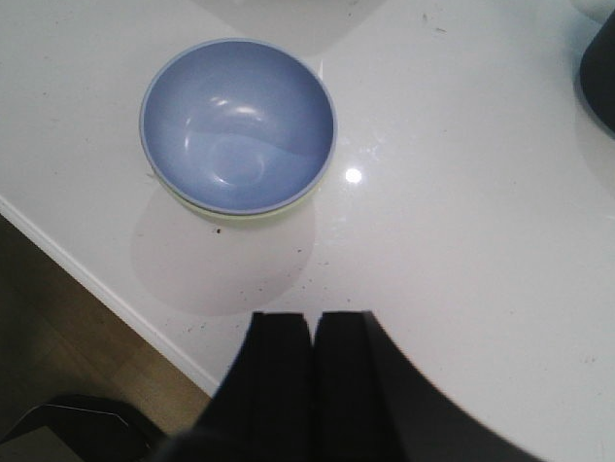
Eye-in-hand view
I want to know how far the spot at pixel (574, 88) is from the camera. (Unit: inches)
About 18.1 in
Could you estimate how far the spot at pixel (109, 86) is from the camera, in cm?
About 42.7 cm
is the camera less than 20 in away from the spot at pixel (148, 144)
Yes
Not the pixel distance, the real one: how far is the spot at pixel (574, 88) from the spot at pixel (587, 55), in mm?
About 32 mm
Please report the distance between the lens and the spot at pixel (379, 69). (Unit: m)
About 0.457 m
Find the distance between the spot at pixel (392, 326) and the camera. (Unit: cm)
About 35.0 cm
